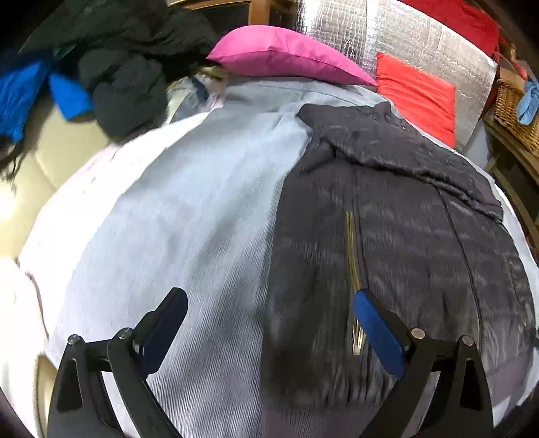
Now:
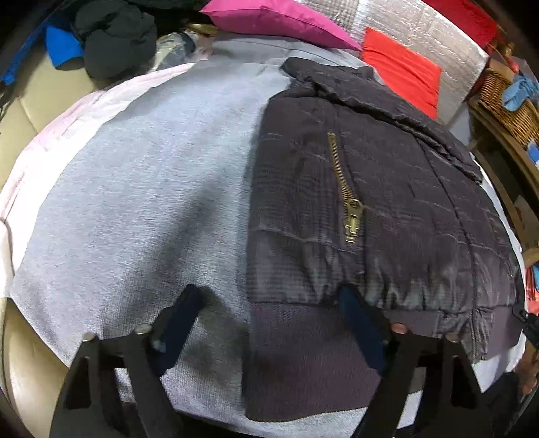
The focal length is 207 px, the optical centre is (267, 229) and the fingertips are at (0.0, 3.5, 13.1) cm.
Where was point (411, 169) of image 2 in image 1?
[430, 237]
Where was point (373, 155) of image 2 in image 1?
[391, 231]
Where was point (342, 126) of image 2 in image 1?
[360, 201]
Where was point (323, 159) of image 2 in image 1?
[339, 263]
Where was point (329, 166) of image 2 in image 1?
[346, 271]
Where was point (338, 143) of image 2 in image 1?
[356, 229]
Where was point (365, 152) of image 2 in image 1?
[384, 230]
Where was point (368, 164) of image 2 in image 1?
[386, 248]
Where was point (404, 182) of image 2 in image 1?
[421, 259]
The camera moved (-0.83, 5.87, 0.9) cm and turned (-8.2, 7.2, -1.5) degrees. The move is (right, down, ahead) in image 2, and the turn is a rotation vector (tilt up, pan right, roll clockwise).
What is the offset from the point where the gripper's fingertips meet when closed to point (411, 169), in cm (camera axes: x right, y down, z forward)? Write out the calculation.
In image 1: (430, 237)
Lens distortion: too large to triangulate
Depth by eye: about 19.0 cm
Right of the camera: about 16.7 cm
Down from the camera: about -7.0 cm
Offset = (right, down, depth) - fingertips = (16.7, -7.0, 19.0) - (0.0, 3.5, 13.1) = (16.7, -10.5, 5.9) cm
Between the fingers? no
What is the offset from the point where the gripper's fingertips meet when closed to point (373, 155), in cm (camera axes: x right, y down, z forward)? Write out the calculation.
In image 1: (391, 231)
Lens distortion: too large to triangulate
Depth by eye: about 18.4 cm
Right of the camera: about 10.9 cm
Down from the camera: about -7.7 cm
Offset = (right, down, depth) - fingertips = (10.9, -7.7, 18.4) - (0.0, 3.5, 13.1) = (10.9, -11.2, 5.3) cm
Between the fingers? no
